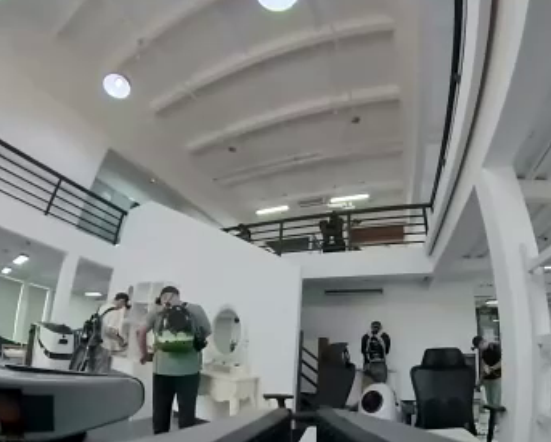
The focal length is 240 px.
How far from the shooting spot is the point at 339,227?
443.3 cm

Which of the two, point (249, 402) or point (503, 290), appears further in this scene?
point (249, 402)

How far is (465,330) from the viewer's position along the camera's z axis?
3.31 m

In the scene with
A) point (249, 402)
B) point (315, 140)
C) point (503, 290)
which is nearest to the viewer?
point (503, 290)

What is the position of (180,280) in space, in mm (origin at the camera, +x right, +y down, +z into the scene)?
(-1366, 795, 3324)

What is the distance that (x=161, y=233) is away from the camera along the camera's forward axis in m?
3.99

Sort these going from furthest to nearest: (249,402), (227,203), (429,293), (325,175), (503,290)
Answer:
(227,203) → (325,175) → (429,293) → (249,402) → (503,290)

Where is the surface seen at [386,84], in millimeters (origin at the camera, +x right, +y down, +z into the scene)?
(2153, -2918, 4671)

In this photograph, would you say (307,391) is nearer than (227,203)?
Yes

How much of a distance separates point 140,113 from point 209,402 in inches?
248.00

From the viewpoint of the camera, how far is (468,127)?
1.48 meters

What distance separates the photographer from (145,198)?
22.605 feet

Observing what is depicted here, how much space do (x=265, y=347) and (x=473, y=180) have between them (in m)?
2.50

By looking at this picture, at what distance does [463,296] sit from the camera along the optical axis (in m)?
3.63

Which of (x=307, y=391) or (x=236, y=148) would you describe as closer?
(x=307, y=391)

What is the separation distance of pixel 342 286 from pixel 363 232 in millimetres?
1200

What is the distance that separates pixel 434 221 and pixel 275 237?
10.172 ft

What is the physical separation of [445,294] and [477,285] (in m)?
0.95

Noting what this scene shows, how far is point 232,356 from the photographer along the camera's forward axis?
242.9cm

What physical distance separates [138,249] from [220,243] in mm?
1852

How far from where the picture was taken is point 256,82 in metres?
5.08

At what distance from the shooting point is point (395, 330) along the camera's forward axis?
150.08 inches

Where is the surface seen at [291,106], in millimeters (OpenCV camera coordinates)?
(319, -2570, 5506)
